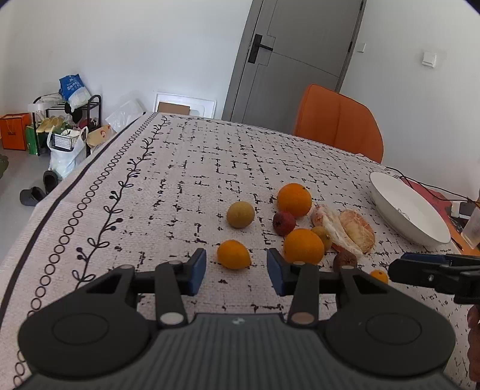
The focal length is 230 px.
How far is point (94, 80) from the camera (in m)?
1.29
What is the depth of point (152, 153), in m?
0.29
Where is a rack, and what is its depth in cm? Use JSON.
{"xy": [95, 100], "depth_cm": 135.0}
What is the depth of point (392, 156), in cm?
104.2
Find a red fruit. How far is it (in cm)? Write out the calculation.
Pixel: (284, 221)
Edges: (272, 223), (295, 223)
Apparent span = 295 − 272 = 23 px
True span ≈ 2.3 cm
Depth = focal length × true span / apparent span = 230 × 2.3 / 23 = 23.0 cm
